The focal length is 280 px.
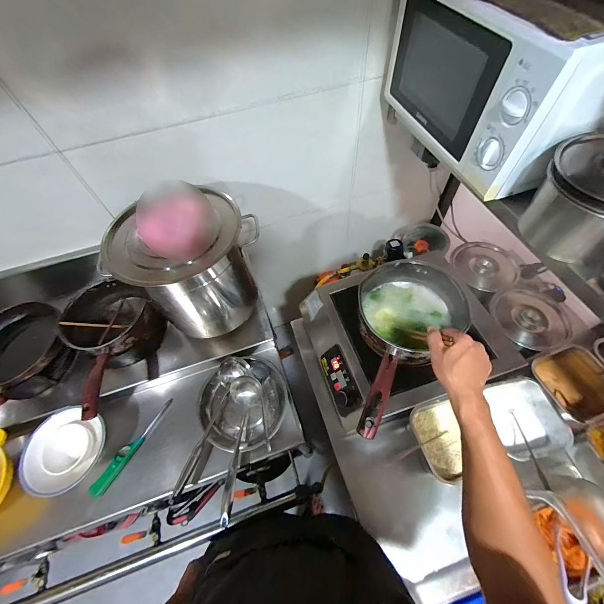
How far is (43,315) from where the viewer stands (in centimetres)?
90.6

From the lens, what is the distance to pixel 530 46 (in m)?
0.409

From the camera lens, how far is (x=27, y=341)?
35.75 inches

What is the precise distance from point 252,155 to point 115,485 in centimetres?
101.5

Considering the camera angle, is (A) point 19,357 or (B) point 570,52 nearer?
(B) point 570,52

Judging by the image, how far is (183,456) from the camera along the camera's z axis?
30.10 inches

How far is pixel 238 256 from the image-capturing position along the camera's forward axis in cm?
68.2

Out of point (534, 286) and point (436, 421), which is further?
point (534, 286)

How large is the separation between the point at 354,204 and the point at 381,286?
0.499 m

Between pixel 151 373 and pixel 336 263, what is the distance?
896 millimetres

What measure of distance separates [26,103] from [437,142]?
89.4cm

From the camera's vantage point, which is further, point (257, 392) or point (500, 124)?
point (257, 392)

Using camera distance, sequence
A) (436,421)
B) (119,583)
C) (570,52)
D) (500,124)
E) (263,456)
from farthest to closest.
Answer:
(119,583) → (263,456) → (436,421) → (500,124) → (570,52)

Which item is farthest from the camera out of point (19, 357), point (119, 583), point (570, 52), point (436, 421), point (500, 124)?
point (119, 583)

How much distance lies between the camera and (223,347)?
927 mm

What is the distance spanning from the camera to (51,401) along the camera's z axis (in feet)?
2.739

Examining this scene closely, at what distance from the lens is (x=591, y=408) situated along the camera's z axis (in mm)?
636

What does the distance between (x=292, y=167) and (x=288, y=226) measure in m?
0.205

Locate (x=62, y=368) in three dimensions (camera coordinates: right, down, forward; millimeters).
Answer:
(-694, 191, 819)

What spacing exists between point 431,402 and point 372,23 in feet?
2.929

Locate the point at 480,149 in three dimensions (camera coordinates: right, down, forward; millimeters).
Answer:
(337, -287, 534)

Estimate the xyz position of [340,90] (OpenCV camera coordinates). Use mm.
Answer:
(108, -600, 804)

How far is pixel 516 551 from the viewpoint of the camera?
326 millimetres
